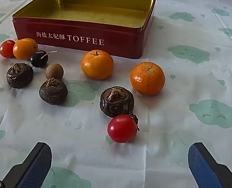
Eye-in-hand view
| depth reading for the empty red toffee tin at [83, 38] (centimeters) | 28.3 |
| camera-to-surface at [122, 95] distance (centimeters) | 20.7 |
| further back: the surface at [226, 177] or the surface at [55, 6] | surface at [55, 6] |
